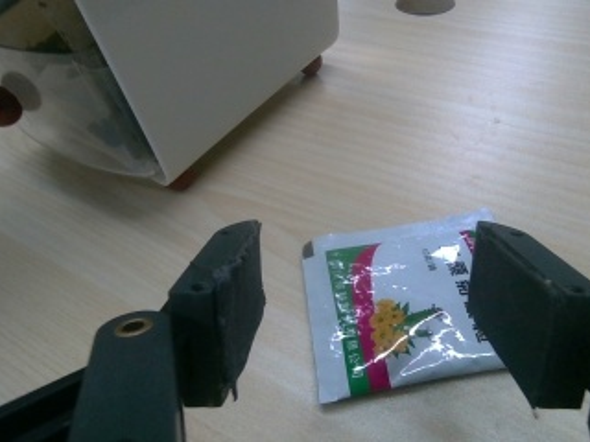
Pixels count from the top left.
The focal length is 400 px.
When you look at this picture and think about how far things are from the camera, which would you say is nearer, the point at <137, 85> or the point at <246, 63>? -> point at <137, 85>
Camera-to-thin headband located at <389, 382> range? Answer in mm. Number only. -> not in this picture
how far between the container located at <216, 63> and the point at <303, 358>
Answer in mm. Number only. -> 133
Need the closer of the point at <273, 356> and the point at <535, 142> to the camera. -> point at <273, 356>
